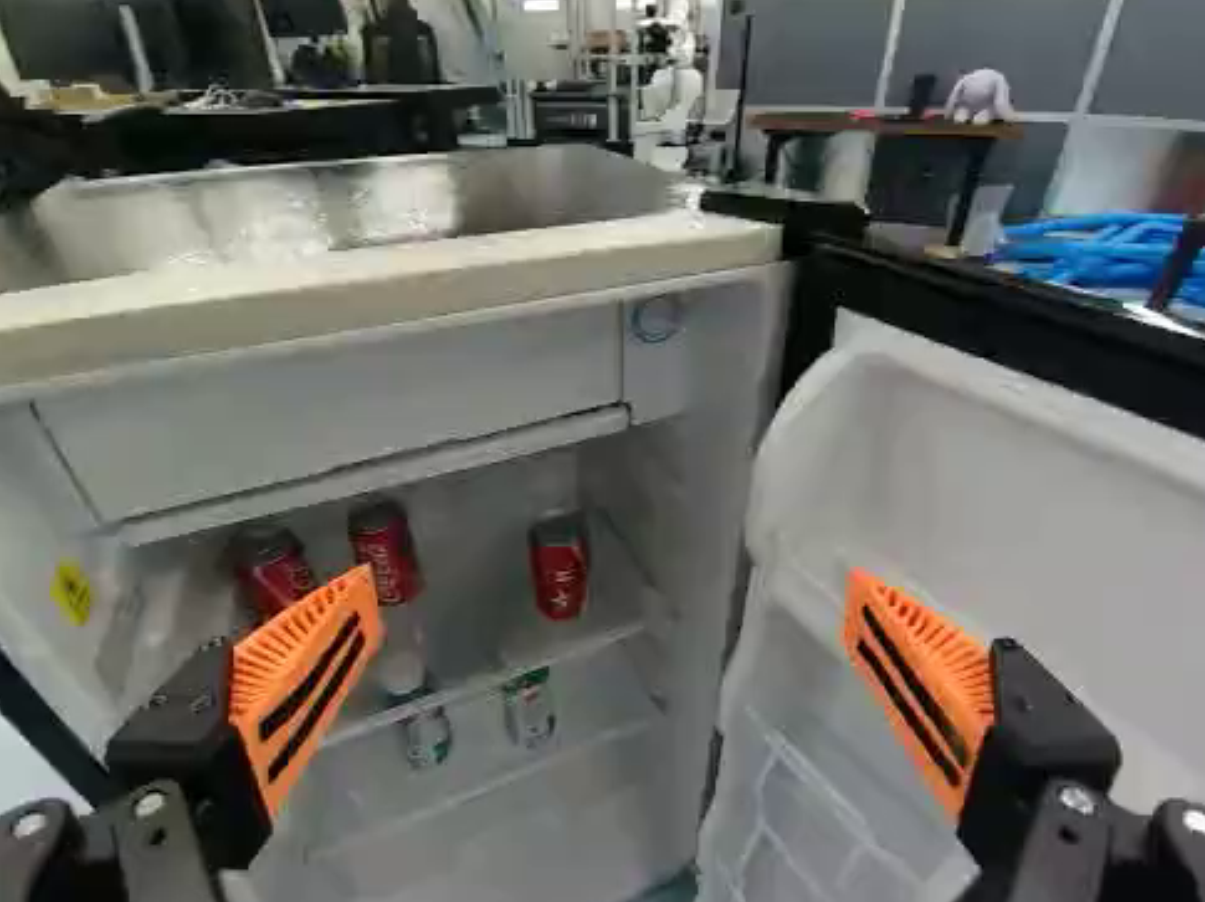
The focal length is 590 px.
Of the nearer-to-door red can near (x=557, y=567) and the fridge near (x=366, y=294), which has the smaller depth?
the fridge
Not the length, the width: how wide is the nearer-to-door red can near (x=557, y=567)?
around 5.8 cm
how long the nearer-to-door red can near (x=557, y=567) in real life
around 10.5 cm
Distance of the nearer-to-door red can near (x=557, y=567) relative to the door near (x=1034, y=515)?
around 39.0 cm
